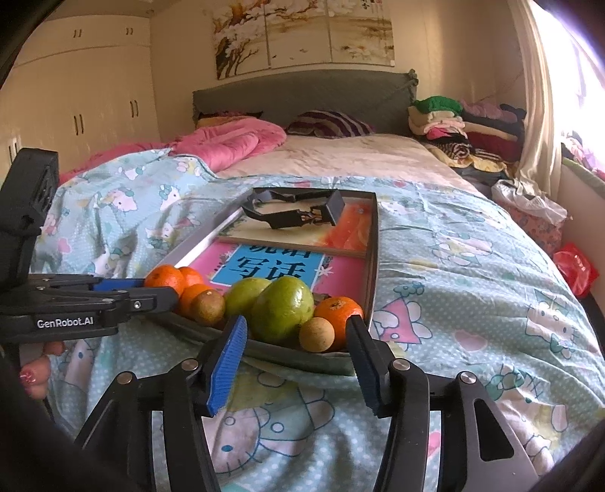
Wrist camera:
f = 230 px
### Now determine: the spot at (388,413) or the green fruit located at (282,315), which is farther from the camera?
the green fruit located at (282,315)

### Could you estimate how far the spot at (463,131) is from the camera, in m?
1.126m

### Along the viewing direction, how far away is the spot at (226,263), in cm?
27.5cm

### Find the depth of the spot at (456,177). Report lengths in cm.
59.1cm

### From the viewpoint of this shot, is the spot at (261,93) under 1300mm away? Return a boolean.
false

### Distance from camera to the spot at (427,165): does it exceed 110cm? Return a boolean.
false

